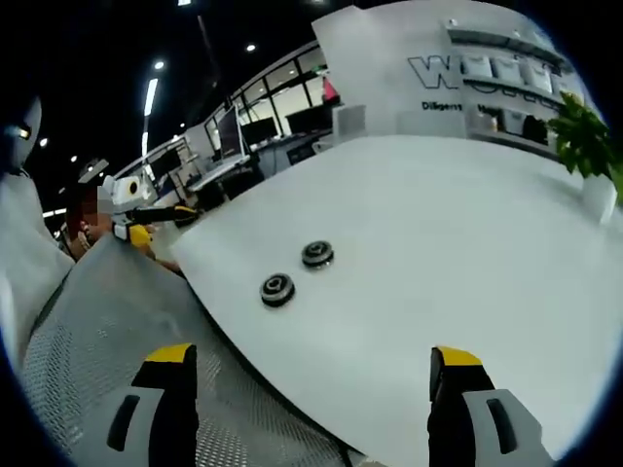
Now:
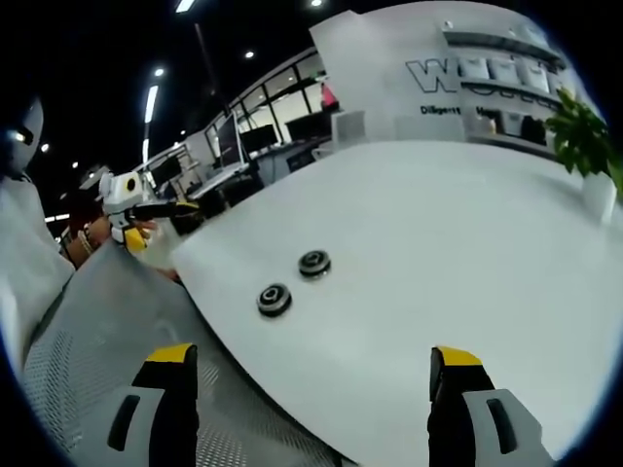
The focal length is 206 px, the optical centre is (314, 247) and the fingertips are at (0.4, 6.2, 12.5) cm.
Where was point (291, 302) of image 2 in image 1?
[295, 292]
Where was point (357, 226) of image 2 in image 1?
[359, 218]
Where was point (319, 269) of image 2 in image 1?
[322, 259]
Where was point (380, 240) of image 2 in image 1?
[382, 233]
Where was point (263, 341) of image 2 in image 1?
[266, 331]
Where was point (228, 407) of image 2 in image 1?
[231, 399]
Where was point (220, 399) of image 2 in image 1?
[223, 391]
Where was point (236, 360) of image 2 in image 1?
[239, 351]
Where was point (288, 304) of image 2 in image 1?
[291, 294]
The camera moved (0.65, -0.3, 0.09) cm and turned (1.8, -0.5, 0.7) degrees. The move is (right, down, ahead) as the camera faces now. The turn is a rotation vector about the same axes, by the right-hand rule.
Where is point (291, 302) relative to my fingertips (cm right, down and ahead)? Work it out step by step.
Same point in image 1: (295, 292)
Lens distortion: small
Corrected for the turn = (295, 292) rotated by (-1.8, 0.5, -0.7) degrees = (297, 299)
Parallax in x = 297 - 291 = 6 px, too small to triangulate
Estimated depth ~ 23.9 cm
Right of the camera = (x - centre x) * depth / focal length = (291 - 314) * 23.9 / 206 = -2.7 cm
Down from the camera = (y - centre y) * depth / focal length = (302 - 247) * 23.9 / 206 = 6.4 cm
From the fingertips = (right, down, depth) - fingertips = (-2.7, 6.4, 23.9) - (0.4, 6.2, 12.5) = (-3.1, 0.2, 11.4) cm
Would the fingertips close on that exact spot? no
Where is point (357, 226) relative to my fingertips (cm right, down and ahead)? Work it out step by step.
Same point in image 1: (359, 218)
Lens distortion: small
Corrected for the turn = (359, 218) rotated by (-1.8, 0.5, -0.7) degrees = (360, 224)
Parallax in x = 360 - 357 = 3 px, too small to triangulate
Estimated depth ~ 34.4 cm
Right of the camera ~ 7.4 cm
Down from the camera ~ -3.6 cm
From the fingertips = (right, down, depth) - fingertips = (7.4, -3.6, 34.4) - (0.4, 6.2, 12.5) = (7.0, -9.8, 21.9) cm
Would the fingertips close on that exact spot? no
